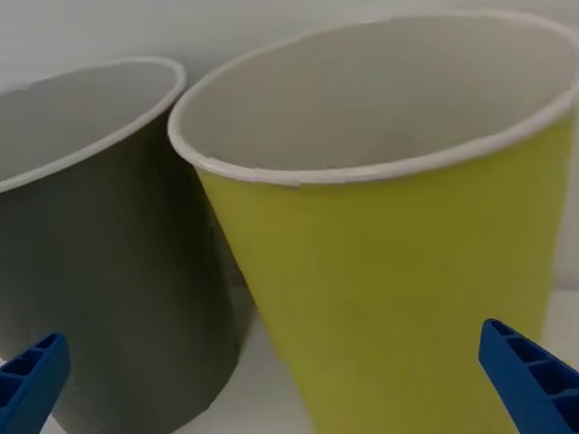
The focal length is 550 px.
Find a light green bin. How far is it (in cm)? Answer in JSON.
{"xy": [405, 292], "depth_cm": 23.8}
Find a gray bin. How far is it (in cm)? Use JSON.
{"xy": [95, 292], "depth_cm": 31.9}
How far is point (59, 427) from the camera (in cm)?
42.2
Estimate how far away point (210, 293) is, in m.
0.393
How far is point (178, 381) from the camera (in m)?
0.381
